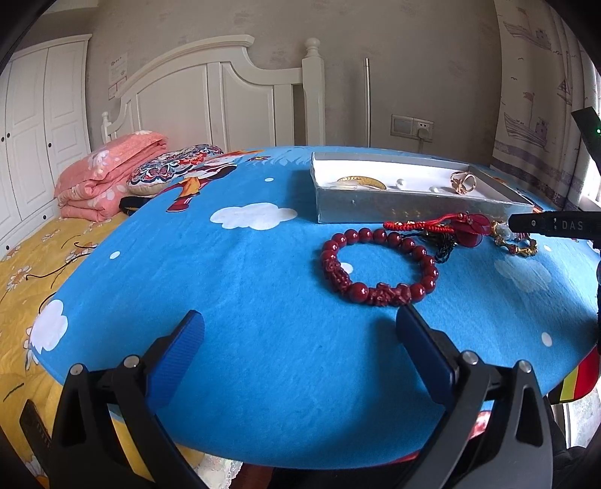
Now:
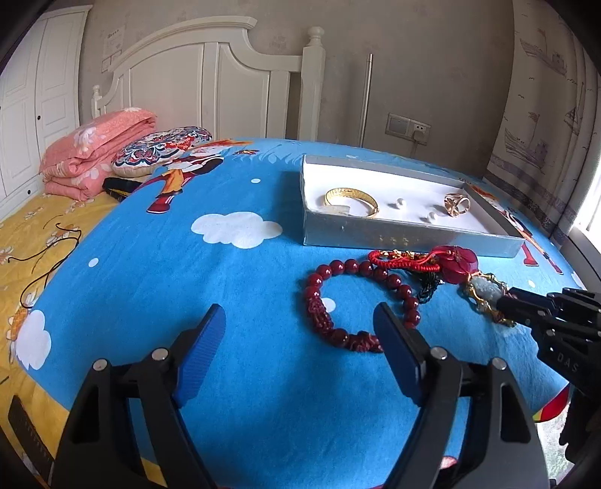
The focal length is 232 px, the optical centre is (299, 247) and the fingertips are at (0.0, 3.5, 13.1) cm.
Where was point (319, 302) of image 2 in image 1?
[336, 262]
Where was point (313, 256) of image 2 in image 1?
[328, 231]
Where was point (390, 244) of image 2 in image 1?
[403, 217]
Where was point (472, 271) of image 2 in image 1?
[485, 232]
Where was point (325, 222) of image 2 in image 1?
[337, 198]
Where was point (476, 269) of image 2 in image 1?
[489, 230]
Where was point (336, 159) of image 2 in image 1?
[344, 154]
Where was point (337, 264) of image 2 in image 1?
[351, 233]
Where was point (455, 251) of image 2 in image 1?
[466, 214]
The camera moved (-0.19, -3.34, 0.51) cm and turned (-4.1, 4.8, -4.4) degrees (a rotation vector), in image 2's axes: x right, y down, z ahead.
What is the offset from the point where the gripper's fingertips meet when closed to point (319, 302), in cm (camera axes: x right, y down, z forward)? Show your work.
In image 1: (336, 262)
Lens distortion: small
With the camera's turn undone = (336, 262) rotated by (4.1, -4.8, 4.4) degrees = (316, 247)
Shift in y = 247 - 302 = -55 px
Pixels from centre = 247 - 247 = 0 px
Depth = (focal length × move down - pixels from centre × move ahead) / shift = (232 × (-3.34) - 0 × 0.51) / (-55) = (-774.88 - 0) / (-55) = -774.88 / (-55) = 14.1 cm
Right of the camera = (x - centre x) × depth / focal length = (319 - 299) × 14.1 / 232 = 1.2 cm
Down from the camera = (y - centre y) × depth / focal length = (302 - 247) × 14.1 / 232 = 3.3 cm
Offset = (right, down, depth) - fingertips = (1.2, 3.3, 14.1) - (0.0, 3.5, 13.1) = (1.2, -0.2, 1.0) cm
Between the fingers? maybe
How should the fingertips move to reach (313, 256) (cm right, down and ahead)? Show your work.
In image 1: (328, 231)
Lens distortion: small
With the camera's turn undone = (328, 231) rotated by (4.1, -4.8, 4.4) degrees = (310, 216)
Shift in y = 216 - 256 = -40 px
Pixels from centre = 216 - 247 = -31 px
Depth = (focal length × move down - pixels from centre × move ahead) / shift = (232 × (-3.34) - (-31) × 0.51) / (-40) = (-774.88 - (-15.81)) / (-40) = -759.07 / (-40) = 19.0 cm
Right of the camera = (x - centre x) × depth / focal length = (313 - 299) × 19.0 / 232 = 1.1 cm
Down from the camera = (y - centre y) × depth / focal length = (256 - 247) × 19.0 / 232 = 0.7 cm
Offset = (right, down, depth) - fingertips = (1.1, 0.7, 19.0) - (0.0, 3.5, 13.1) = (1.1, -2.8, 5.9) cm
Between the fingers? no
